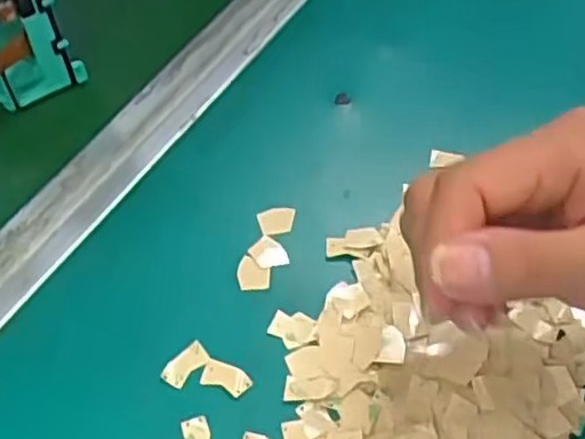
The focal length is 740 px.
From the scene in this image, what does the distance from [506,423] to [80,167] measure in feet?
0.74

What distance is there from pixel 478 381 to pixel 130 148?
0.20 meters

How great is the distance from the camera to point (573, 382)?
29.5 centimetres

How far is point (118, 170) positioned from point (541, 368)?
0.21 m

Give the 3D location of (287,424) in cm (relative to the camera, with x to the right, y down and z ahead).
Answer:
(-0.2, 7.9, 28.6)

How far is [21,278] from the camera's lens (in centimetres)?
32.9

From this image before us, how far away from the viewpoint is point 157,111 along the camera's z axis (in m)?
0.39

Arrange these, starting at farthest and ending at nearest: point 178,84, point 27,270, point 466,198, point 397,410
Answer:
point 178,84
point 27,270
point 397,410
point 466,198

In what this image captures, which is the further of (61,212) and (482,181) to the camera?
(61,212)

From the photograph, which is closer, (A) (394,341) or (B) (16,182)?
(A) (394,341)

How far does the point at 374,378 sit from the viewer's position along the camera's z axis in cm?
29.2

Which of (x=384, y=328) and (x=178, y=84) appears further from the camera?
(x=178, y=84)

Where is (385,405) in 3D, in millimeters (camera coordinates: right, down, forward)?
(36, 72, 287)

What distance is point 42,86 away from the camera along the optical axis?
40.0 cm

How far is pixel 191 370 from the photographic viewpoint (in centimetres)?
30.0

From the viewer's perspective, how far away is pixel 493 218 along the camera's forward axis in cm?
22.4

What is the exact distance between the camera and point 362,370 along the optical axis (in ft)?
0.96

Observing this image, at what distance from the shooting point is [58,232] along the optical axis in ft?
1.12

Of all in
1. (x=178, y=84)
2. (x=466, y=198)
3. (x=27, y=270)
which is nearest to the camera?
(x=466, y=198)

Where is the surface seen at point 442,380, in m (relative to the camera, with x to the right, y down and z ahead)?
(0.059, 0.063, 0.292)

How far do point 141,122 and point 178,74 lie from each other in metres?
0.04

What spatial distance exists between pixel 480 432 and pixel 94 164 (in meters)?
0.22
